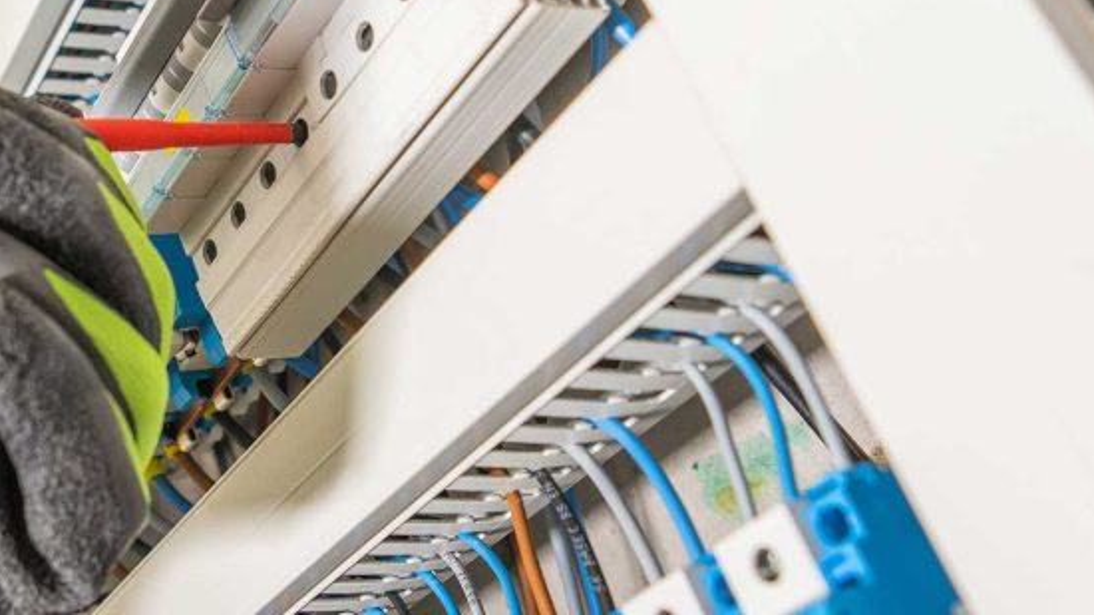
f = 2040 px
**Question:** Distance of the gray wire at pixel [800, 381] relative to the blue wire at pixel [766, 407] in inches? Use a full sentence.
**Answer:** In the real scene, the blue wire at pixel [766, 407] and the gray wire at pixel [800, 381] are separated by 0.7 in, point to point.

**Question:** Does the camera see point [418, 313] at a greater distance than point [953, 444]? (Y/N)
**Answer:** Y

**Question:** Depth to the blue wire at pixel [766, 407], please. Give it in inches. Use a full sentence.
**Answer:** Along the camera's viewing axis, the blue wire at pixel [766, 407] is 24.5 in out.

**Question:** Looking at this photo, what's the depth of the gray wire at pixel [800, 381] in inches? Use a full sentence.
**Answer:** The range from the camera to the gray wire at pixel [800, 381] is 23.9 in.

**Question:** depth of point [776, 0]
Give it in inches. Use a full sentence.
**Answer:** The z-distance from the camera to point [776, 0] is 21.2 in.

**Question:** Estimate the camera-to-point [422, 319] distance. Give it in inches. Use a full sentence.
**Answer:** Point [422, 319] is at a depth of 26.3 in.

